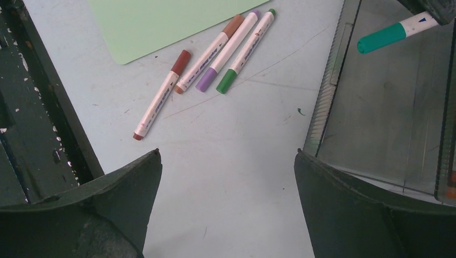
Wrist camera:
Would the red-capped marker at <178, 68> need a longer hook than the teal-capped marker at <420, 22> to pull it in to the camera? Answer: yes
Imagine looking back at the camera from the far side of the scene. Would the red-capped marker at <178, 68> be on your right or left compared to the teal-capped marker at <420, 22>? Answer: right
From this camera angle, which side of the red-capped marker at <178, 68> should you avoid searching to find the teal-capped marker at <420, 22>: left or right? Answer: left
